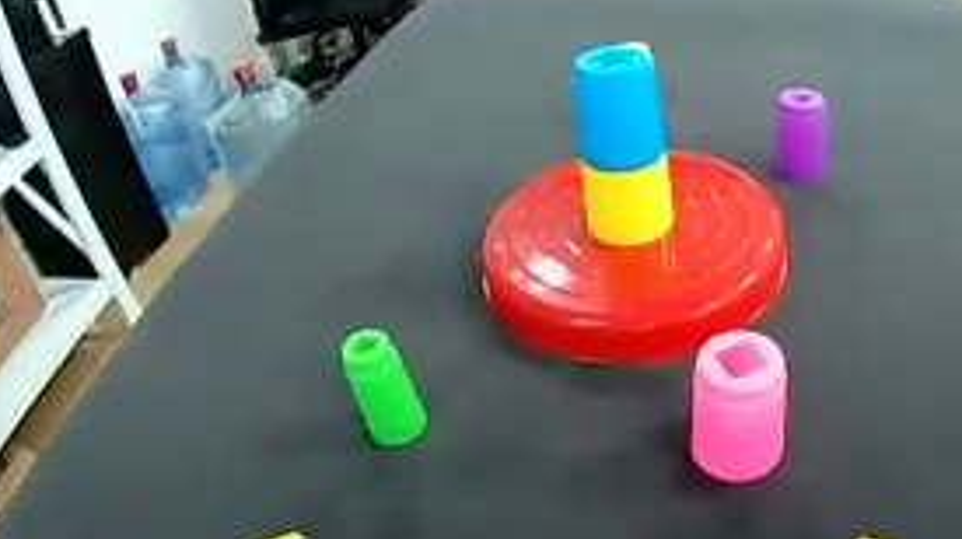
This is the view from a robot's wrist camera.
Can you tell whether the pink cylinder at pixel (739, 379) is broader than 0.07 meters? No
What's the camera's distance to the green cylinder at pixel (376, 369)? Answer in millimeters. The camera is 317 millimeters from the green cylinder at pixel (376, 369).
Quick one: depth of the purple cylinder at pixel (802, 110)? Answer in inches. 17.3 inches from the camera.
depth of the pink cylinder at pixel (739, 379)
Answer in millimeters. Close to 273 millimeters.
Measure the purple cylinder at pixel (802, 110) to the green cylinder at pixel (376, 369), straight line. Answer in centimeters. Just about 29.9 centimeters.
